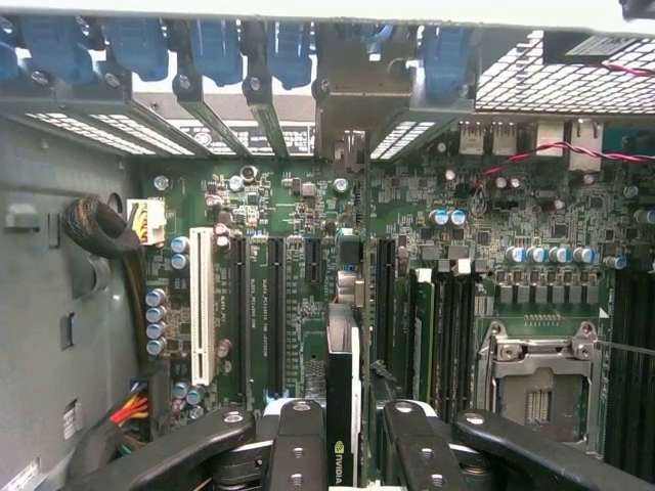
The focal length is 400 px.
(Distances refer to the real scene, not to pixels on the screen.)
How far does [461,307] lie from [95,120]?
0.200 m

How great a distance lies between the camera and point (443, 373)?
234mm

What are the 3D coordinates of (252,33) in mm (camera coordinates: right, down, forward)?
(-19, -57, 105)

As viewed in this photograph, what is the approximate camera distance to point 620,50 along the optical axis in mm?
94

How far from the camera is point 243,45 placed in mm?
107

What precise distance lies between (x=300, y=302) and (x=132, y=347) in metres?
0.098

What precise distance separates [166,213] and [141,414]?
4.20 inches

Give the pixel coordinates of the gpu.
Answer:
[341,378]

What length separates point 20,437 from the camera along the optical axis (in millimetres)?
143

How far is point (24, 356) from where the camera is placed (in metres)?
0.143

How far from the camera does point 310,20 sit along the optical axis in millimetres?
78

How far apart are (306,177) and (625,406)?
23.7 cm

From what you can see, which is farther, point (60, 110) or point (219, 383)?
point (219, 383)

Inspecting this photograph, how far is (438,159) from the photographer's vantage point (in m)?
0.226

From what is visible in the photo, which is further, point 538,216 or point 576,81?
point 538,216

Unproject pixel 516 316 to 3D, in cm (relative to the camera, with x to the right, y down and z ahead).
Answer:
(11.2, 3.9, 23.6)

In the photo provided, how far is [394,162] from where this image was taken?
0.744ft

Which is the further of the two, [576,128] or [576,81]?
[576,128]
